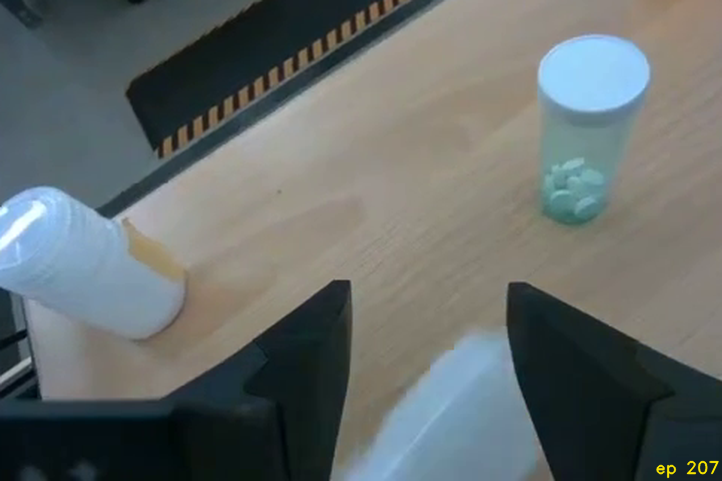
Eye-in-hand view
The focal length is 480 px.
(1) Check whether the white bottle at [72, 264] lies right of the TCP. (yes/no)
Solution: No.
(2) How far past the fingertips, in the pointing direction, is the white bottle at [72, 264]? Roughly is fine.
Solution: 0.03m.
